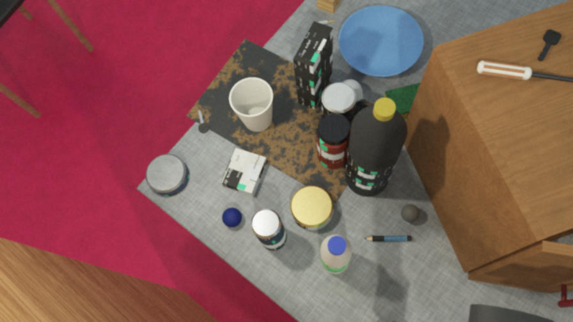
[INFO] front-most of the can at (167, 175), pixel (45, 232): The can at (167, 175)
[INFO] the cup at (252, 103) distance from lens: 1.008 m
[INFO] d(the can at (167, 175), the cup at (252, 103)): 0.236 m
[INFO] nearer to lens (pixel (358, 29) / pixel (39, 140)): Pixel (358, 29)
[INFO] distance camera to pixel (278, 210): 0.945 m
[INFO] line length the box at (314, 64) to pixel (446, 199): 0.340 m
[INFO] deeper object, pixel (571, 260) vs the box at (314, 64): The box at (314, 64)
